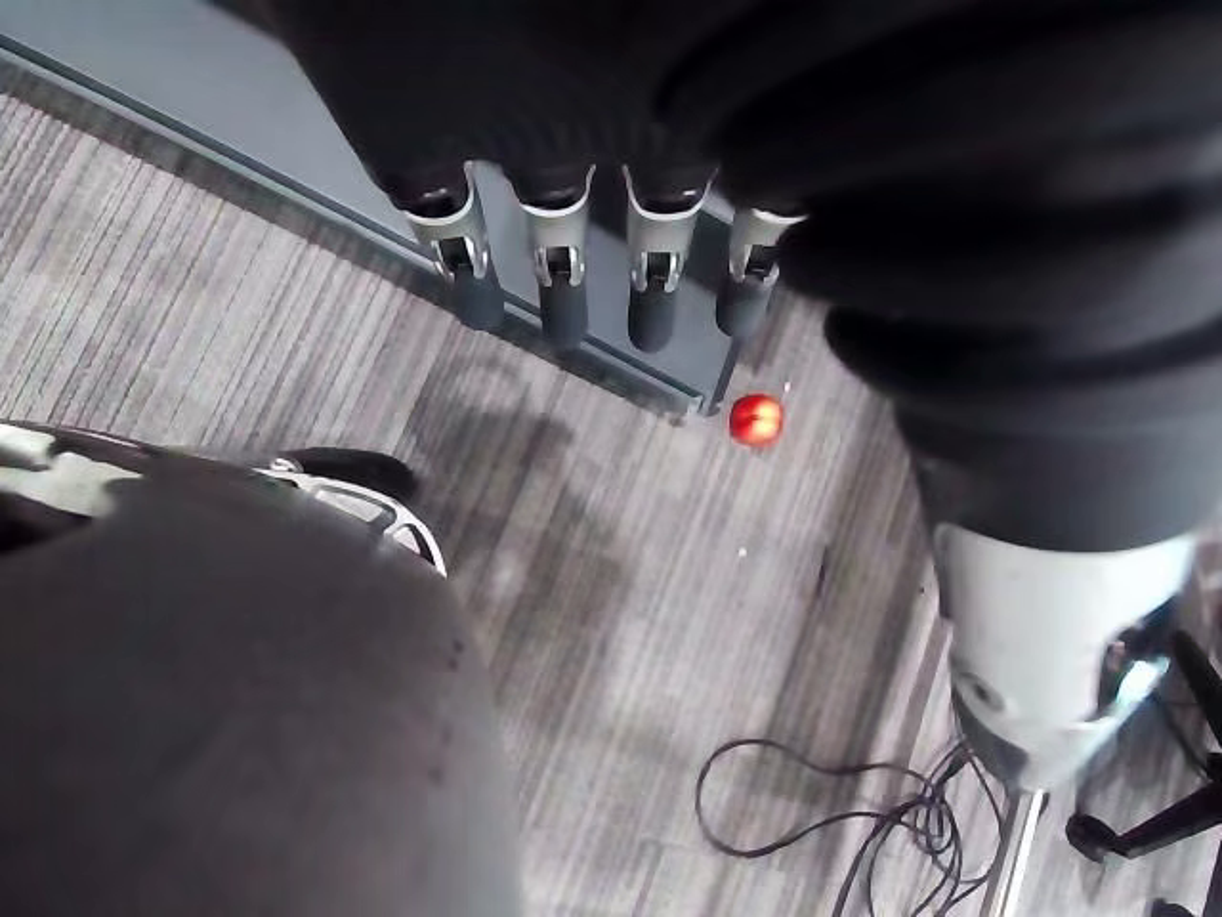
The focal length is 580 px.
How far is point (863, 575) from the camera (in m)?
0.772
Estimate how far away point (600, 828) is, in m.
0.638
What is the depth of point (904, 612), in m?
0.794
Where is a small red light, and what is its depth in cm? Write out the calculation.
Position in the image: (758, 419)
Endpoints: (730, 421), (783, 421)
Span in pixels = 783 - 730 = 53 px
Real span ~ 6.1 cm
Depth = focal length * real span / span in pixels = 580 * 6.1 / 53 = 66.8 cm
